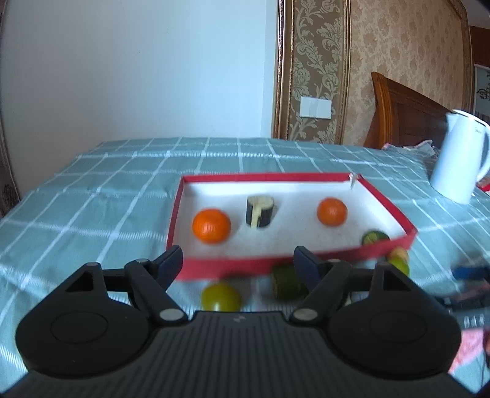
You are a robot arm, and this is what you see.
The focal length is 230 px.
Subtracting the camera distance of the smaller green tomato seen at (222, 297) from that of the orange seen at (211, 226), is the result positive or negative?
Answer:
positive
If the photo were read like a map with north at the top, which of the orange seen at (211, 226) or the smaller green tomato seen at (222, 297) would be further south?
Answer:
the smaller green tomato
